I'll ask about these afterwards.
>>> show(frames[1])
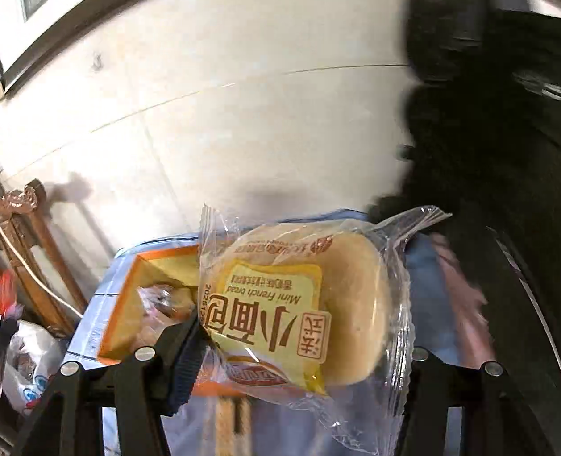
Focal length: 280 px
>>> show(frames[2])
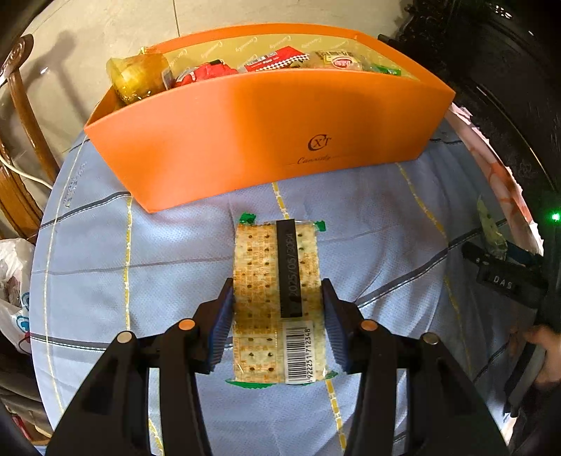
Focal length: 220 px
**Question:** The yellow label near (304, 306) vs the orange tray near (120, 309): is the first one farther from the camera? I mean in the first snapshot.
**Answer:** no

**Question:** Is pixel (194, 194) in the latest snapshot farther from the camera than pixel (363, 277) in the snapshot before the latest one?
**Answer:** yes

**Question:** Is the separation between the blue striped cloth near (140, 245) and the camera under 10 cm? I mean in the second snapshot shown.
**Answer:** no

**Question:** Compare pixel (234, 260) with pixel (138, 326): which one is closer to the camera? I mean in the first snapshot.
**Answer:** pixel (234, 260)

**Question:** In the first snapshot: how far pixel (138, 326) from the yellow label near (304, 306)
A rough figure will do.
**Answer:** 42 cm

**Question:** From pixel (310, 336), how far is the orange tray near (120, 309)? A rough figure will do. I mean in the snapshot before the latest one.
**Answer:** 40 cm

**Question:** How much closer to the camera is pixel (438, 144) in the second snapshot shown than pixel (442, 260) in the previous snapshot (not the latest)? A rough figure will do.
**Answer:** 20 cm

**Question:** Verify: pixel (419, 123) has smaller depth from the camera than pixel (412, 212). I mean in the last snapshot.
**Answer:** yes

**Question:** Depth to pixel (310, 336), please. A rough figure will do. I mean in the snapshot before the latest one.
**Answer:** 7 cm

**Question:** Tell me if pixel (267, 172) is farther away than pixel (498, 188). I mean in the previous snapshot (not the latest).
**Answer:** yes

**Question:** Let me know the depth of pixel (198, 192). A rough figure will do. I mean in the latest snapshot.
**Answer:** 18 cm

